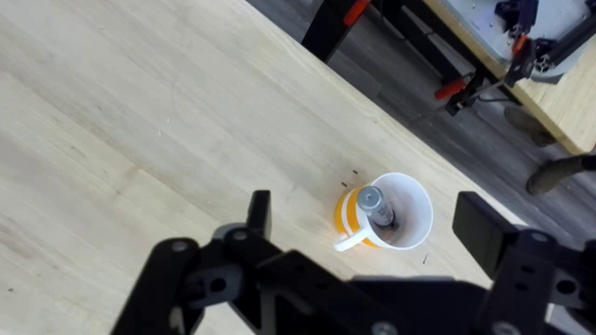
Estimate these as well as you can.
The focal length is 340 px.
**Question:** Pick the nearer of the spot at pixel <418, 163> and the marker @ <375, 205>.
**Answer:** the marker @ <375, 205>

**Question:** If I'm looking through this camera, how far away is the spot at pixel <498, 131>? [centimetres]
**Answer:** 167.0 centimetres

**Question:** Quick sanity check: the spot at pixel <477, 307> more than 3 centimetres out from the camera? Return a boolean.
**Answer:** true

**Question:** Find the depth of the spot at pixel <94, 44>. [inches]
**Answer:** 13.9 inches

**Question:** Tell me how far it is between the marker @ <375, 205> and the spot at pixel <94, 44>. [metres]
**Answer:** 0.326 metres

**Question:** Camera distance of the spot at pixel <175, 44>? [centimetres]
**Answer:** 37.9 centimetres

